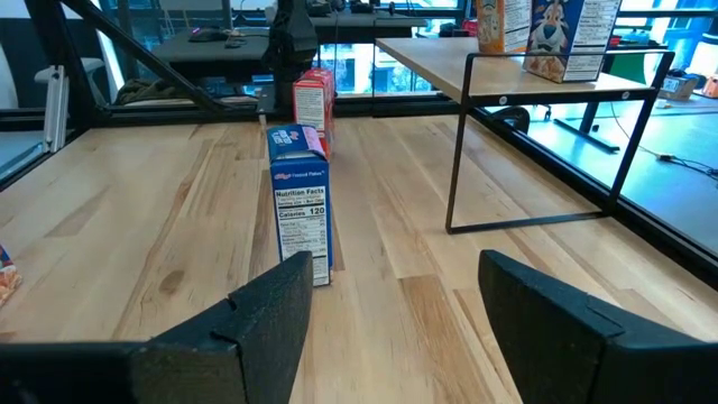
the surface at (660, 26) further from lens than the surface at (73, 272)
Yep.
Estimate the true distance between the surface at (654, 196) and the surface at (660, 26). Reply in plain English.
My estimate is 117.5 in.
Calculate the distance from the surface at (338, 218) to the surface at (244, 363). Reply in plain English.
Estimated: 14.0 in.
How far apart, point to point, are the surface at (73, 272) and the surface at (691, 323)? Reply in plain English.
That's roughly 21.0 in.
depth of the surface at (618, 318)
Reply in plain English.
Roughly 2.5 in.
